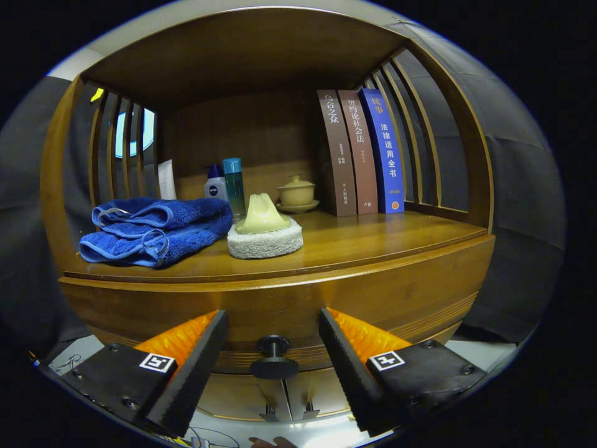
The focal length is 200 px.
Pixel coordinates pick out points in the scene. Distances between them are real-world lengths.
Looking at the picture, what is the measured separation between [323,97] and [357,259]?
31.8cm

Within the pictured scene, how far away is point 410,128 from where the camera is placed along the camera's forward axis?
0.937ft

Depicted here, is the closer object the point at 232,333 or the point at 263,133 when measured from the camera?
the point at 232,333

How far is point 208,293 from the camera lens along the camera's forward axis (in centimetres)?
12.5

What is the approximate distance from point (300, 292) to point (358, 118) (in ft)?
1.099

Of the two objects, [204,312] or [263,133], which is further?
[263,133]

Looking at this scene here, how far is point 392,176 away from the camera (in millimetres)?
314

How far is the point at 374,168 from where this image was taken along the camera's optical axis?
32.6 centimetres

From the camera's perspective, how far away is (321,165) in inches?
15.99

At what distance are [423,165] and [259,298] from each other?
0.338 meters

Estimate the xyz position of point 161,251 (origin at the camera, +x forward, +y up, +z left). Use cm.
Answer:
(15.0, -2.7, 12.0)

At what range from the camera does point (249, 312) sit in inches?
5.13

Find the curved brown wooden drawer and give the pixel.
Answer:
(281, 312)

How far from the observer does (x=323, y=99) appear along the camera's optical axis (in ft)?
0.958

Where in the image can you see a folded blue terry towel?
(155, 231)

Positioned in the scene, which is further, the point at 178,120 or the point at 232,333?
the point at 178,120

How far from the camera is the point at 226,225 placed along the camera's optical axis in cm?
29.4

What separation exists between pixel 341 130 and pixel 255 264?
0.285 m

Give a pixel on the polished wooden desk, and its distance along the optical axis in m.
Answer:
(369, 240), 0.199 m

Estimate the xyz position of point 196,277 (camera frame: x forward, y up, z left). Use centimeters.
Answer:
(13.9, -4.7, 7.9)
